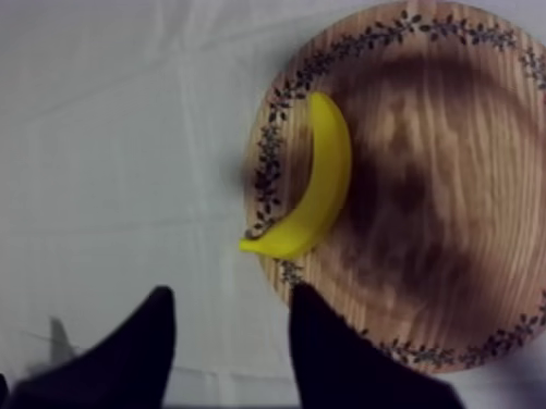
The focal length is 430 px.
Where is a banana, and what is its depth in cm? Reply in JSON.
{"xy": [295, 233], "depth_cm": 33.2}
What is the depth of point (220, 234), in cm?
40.5
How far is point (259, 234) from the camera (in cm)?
37.4
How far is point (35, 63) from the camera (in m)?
0.494
